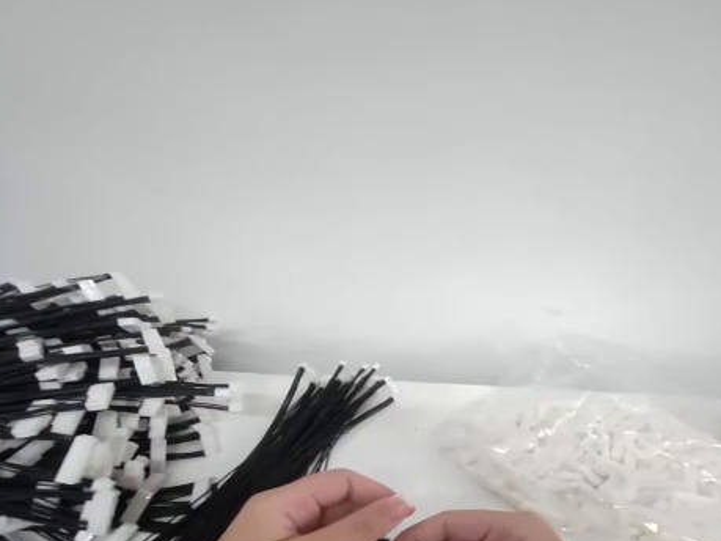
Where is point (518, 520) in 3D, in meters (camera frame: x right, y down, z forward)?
(0.071, 0.152, 0.192)

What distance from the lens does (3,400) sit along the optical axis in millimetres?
289

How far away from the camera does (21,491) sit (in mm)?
272

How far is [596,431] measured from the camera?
1.233 feet

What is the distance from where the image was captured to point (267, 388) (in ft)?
1.529

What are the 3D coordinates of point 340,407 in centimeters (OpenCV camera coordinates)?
(-2.0, 15.2, 40.6)

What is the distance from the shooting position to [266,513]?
7.58 inches

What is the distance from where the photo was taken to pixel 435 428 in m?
0.381

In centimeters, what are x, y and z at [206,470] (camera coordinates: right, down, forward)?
(-11.1, 18.5, 33.4)

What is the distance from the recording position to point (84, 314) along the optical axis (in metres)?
0.364

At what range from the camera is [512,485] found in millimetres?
310

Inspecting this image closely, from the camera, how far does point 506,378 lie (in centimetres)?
44.4
